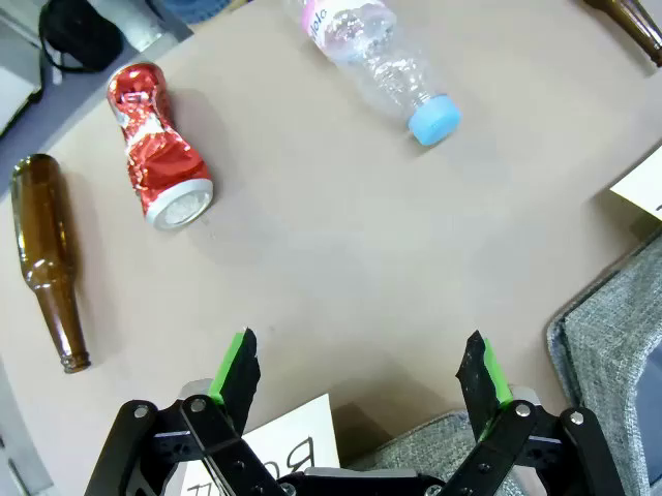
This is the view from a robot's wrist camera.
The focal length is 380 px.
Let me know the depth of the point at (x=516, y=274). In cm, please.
22.4 centimetres, roughly.
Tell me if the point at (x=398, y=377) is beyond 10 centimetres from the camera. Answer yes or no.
yes
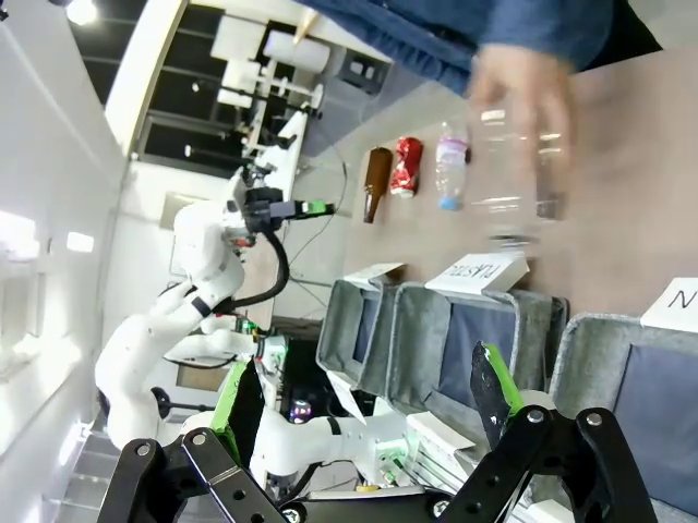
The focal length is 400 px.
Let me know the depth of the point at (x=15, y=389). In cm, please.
202.7 centimetres, roughly.
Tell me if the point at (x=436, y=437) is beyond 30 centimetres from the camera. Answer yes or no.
yes
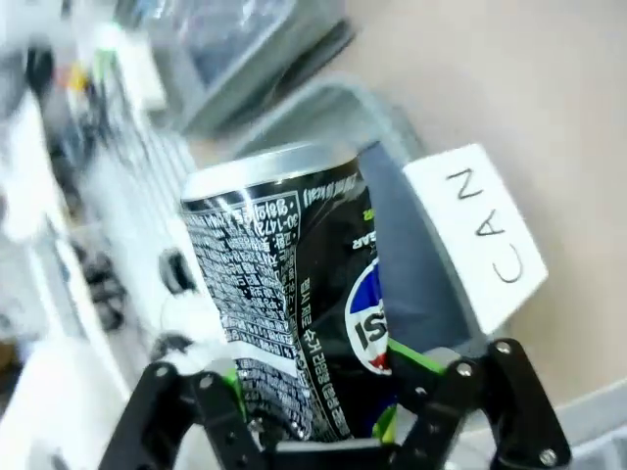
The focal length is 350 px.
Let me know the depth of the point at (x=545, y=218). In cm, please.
27.4 centimetres, roughly.
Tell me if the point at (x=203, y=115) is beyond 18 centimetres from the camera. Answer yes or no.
yes
